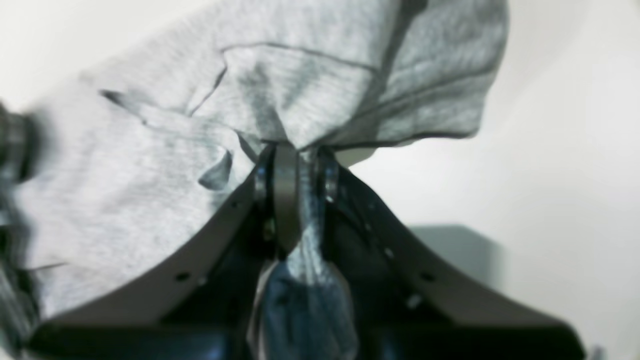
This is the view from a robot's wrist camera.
**Give me the range from the camera to the surface at (521,200). Round it.**
Its depth is about 9 centimetres.

**Camera distance of the surface at (392,189)? Round it.**
That's 10 centimetres.

**How much distance separates the camera from the surface at (410,166)? Round it.**
The depth is 10 centimetres.

**Distance from the surface at (560,183) to the surface at (410,166)? Round it.**
It comes to 5 centimetres.

**How far into the scene is the surface at (560,183), counting from the camera? Round it.**
About 9 centimetres from the camera.

**The surface at (488,134): more than 20 centimetres from the lens or not?**
No.

**What's the distance to the surface at (463,242) from the camera position? Round it.**
Depth: 10 centimetres.

